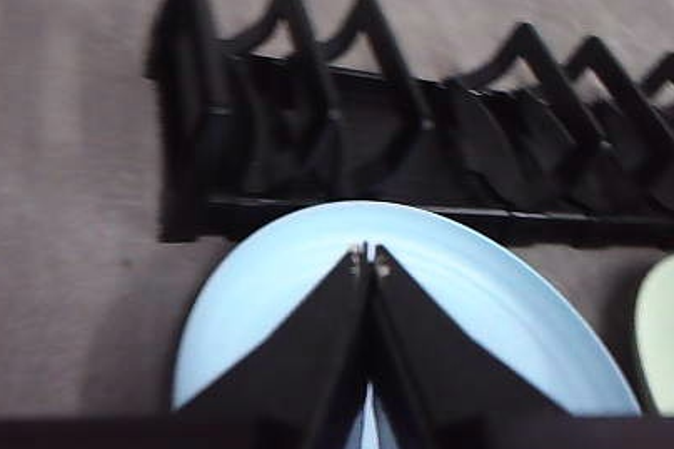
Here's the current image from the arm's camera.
What's the remaining forward stroke to the blue plate at (513,312)? Answer: About 8.3 inches, forward only.
Please give the horizontal and the vertical move that line up the jaws with the blue plate at (513,312). Answer: It needs 2.9 inches to the right and 6.1 inches down.
